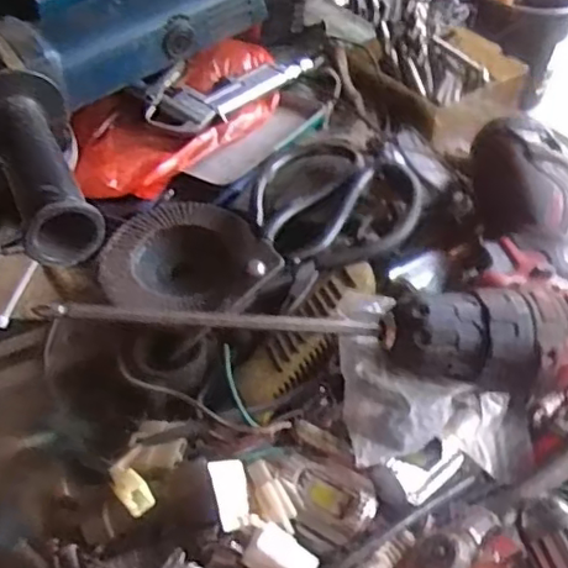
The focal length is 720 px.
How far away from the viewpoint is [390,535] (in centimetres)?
34.0

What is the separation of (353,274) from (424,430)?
0.107 metres

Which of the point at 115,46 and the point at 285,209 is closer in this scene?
the point at 285,209

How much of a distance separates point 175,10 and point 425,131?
0.207m

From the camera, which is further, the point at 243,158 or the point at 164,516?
the point at 243,158

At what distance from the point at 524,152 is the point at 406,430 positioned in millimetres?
202

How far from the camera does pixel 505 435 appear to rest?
1.291 feet

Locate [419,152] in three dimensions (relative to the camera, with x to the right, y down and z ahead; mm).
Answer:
(92, -90, 502)

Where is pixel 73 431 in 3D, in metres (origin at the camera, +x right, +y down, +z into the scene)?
(-0.111, 0.078, 0.371)

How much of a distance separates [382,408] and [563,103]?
2.157 m

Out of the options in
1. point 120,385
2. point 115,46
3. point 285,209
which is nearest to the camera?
point 120,385

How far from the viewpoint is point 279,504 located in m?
0.342

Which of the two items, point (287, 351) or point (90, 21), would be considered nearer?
point (287, 351)

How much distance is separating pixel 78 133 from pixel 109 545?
0.311m

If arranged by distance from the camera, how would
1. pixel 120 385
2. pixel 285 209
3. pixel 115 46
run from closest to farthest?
pixel 120 385 → pixel 285 209 → pixel 115 46

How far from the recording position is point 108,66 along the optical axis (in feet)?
1.591

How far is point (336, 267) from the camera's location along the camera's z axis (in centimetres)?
42.0

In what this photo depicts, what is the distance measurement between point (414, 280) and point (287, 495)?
15.3 centimetres

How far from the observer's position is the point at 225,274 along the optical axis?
41.7cm

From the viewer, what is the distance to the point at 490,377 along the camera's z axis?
1.176 ft

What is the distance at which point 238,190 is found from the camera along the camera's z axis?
0.468 meters

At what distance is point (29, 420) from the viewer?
1.240 feet

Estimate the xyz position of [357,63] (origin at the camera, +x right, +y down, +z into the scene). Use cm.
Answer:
(6.0, -18.1, 59.5)
